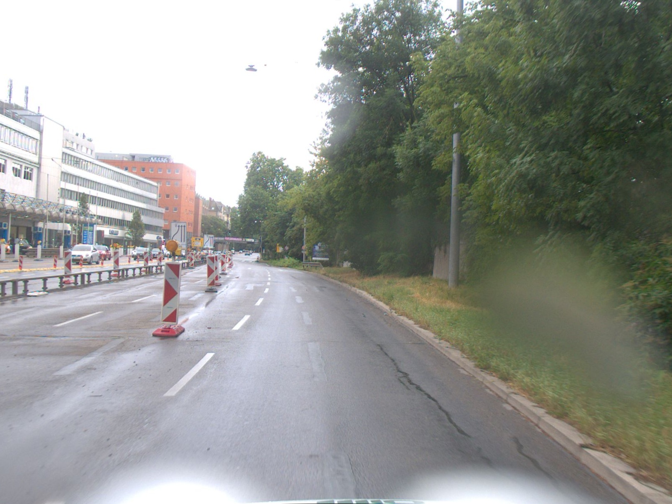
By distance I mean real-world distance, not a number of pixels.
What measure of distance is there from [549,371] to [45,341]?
804 centimetres

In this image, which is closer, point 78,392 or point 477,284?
point 78,392

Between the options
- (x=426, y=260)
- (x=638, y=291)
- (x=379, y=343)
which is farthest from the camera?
(x=426, y=260)

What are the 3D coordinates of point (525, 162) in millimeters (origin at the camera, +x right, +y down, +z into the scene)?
(3109, -1405, 11126)

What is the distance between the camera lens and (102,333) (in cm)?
1260

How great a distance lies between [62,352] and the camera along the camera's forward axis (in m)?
10.2

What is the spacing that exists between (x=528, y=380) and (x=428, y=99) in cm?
1283

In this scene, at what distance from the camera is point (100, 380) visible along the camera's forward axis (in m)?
8.11

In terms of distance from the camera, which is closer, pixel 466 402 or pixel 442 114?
pixel 466 402

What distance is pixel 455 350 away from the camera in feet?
34.6

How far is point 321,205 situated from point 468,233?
23821 millimetres

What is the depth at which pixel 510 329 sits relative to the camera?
1213 centimetres

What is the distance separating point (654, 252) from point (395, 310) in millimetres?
8749

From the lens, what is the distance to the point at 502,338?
1065cm

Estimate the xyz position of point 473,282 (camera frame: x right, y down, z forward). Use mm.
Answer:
(4704, 992, 23279)

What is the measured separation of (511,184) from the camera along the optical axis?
11021 millimetres

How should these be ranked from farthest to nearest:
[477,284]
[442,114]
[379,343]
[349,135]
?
[349,135] > [477,284] > [442,114] > [379,343]

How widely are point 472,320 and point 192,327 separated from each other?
549 cm

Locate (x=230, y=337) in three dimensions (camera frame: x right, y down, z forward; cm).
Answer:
(-193, 148, 1243)

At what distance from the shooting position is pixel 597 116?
1064cm

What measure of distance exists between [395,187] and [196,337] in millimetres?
22348

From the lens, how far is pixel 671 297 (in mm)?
8204

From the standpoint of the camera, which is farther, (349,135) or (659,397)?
(349,135)
